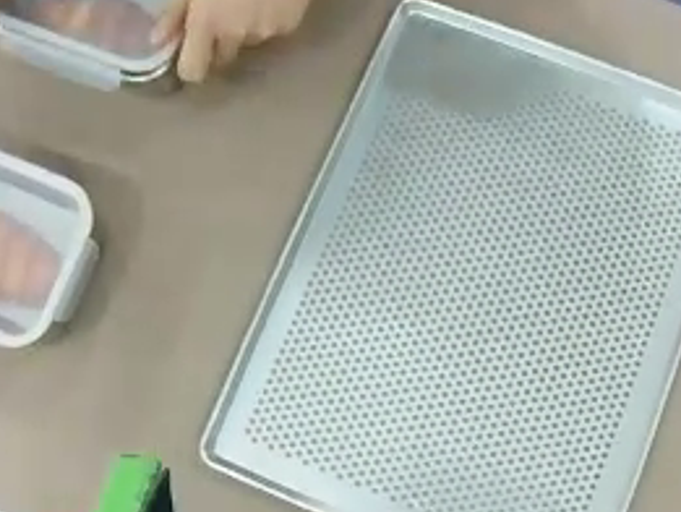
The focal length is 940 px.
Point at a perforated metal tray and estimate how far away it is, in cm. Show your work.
Pixel: (447, 385)
Opposite edges: (296, 226), (671, 370)
Size in pixels = √((671 - 296)² + (370 - 226)²) = 402 px
True size ≈ 30.6 cm
Depth = focal length × true size / size in pixels = 940 × 30.6 / 402 = 71.6 cm
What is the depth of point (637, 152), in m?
0.73
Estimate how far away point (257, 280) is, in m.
0.72
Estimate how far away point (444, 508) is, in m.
0.67
